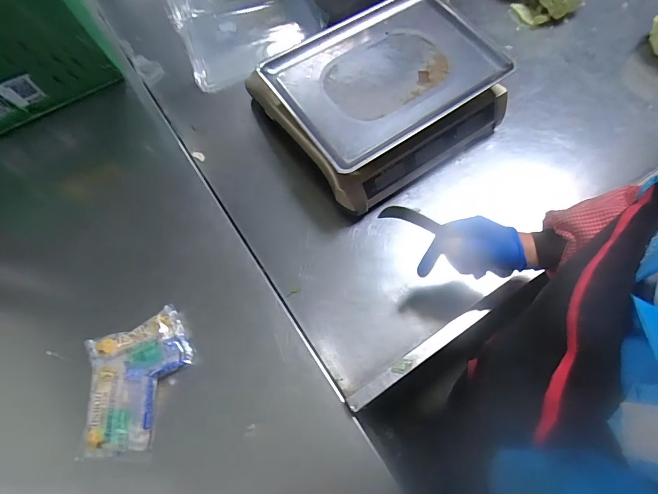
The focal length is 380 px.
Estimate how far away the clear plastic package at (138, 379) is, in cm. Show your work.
Endpoints: (142, 323), (142, 452)
True size ~ 17.7 cm
Size in pixels = 452 - 323 = 129 px
Distance = focal length * true size / size in pixels = 380 * 17.7 / 129 = 52.1 cm
